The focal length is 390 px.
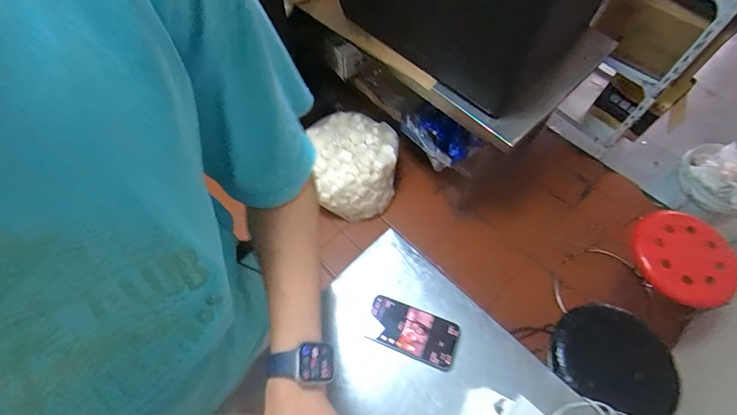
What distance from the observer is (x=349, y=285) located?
0.618 m

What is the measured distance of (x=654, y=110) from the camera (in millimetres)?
1596

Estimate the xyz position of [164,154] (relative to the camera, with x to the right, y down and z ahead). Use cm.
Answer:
(-11.8, -3.1, 22.6)

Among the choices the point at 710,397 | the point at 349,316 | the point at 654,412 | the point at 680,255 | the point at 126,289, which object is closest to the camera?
the point at 126,289

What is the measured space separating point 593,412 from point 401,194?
3.956 feet

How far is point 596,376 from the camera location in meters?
0.916

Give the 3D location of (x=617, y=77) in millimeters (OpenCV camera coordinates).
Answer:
(1082, -567, 1694)

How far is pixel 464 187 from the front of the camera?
63.36 inches

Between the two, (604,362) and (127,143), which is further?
(604,362)

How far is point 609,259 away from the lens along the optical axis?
1.540 metres

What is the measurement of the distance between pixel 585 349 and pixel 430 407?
1.962 feet

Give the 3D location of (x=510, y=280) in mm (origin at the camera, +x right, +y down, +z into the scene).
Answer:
(561, 287, 1541)

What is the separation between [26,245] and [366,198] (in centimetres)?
128.6

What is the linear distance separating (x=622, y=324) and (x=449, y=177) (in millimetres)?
826

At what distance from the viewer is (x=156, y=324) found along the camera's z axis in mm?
286

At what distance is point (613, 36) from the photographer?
1.495 m

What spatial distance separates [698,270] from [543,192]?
0.727 meters

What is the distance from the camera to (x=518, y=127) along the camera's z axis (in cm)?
114.8

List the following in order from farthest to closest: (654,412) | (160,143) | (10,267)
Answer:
(654,412), (160,143), (10,267)

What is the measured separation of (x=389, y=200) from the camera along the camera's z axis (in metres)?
1.538

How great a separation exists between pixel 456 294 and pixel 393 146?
94.1 centimetres

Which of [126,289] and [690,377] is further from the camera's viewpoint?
[690,377]

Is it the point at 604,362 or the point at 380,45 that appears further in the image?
the point at 380,45
